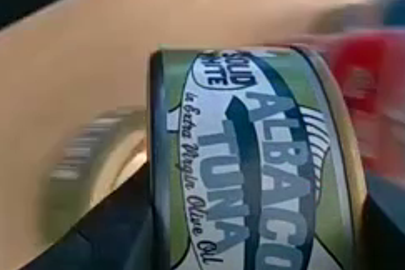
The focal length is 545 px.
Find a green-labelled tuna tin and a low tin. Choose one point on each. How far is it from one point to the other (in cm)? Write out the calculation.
Green-labelled tuna tin: pixel (250, 205), depth ≈ 8.1 cm
Low tin: pixel (93, 166), depth ≈ 18.3 cm
Offset across the image ≈ 4.5 cm
Depth offset = 18.3 − 8.1 = 10.2 cm
Total distance = √(offset across the image² + depth offset²) = √(4.5² + 10.2²) = 11.1 cm
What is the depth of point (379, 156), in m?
0.192
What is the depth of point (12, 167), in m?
0.196
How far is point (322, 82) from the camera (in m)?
0.096
